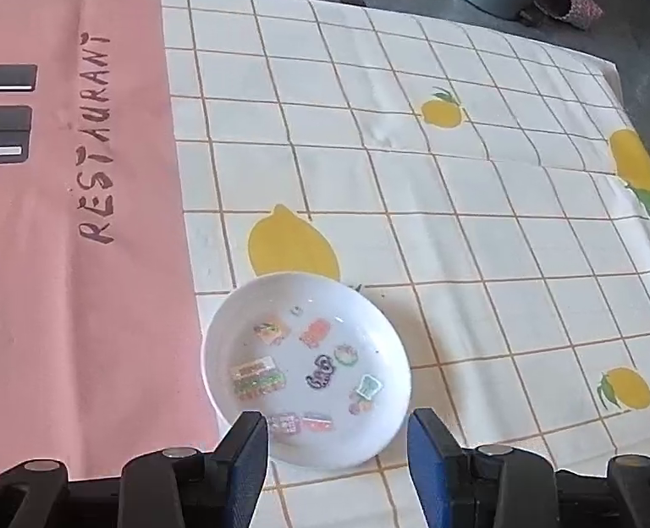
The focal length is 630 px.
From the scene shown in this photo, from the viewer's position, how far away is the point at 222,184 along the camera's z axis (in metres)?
0.326

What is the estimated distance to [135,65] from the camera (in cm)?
35.5

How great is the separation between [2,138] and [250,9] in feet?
0.685

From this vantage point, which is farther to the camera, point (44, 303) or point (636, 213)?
point (636, 213)

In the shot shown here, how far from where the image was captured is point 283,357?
11.03 inches

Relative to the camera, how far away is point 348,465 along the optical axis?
264 millimetres

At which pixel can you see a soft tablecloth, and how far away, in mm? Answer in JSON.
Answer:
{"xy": [511, 184], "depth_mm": 410}

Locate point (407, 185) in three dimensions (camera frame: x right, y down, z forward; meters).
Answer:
(0.049, -0.047, 0.373)

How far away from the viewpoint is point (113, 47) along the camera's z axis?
35.7 cm

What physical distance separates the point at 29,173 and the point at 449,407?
0.238m

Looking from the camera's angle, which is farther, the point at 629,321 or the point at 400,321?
the point at 629,321

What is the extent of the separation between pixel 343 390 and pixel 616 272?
23.3 cm

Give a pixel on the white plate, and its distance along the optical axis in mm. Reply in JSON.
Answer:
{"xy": [308, 371], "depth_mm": 281}

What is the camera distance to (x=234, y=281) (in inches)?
11.69

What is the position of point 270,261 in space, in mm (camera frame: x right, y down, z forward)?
(-27, -2, 311)

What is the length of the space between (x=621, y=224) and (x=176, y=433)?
35.2 centimetres

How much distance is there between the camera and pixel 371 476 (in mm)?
265

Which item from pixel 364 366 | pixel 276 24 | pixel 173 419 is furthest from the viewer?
pixel 276 24

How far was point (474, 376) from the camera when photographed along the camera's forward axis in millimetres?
313
